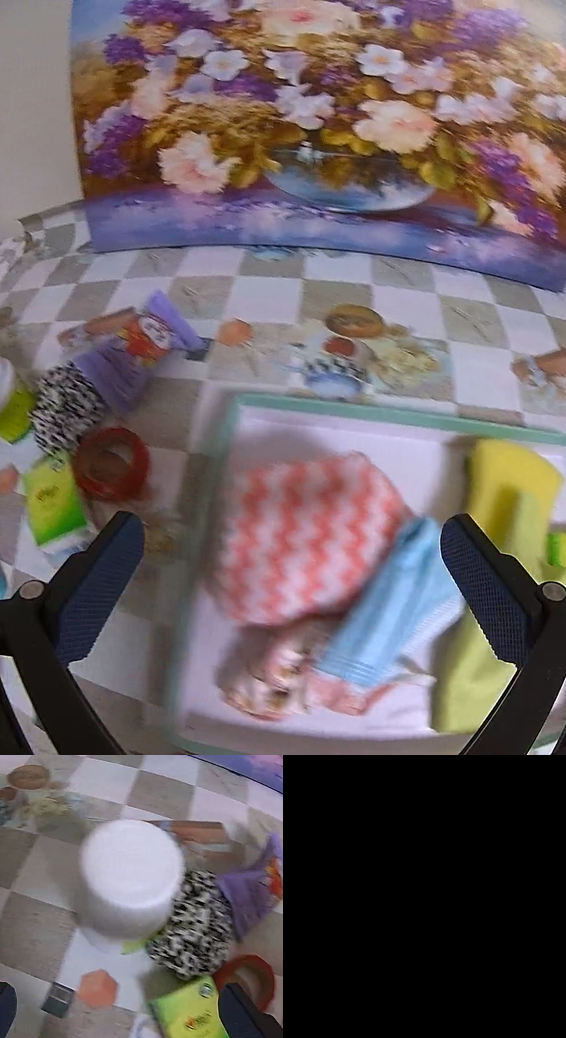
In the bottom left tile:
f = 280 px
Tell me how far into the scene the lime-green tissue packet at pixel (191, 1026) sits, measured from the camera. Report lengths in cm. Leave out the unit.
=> 17.5
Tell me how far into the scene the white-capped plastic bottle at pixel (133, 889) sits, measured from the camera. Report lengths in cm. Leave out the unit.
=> 12.4
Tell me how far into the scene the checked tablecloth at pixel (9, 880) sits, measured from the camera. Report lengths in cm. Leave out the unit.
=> 22.2
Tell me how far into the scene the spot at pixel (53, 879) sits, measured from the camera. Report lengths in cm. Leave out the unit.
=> 22.9
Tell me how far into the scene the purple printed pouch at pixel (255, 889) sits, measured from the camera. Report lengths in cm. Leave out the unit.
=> 21.6
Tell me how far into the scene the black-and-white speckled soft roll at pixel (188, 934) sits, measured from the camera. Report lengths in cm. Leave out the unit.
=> 19.4
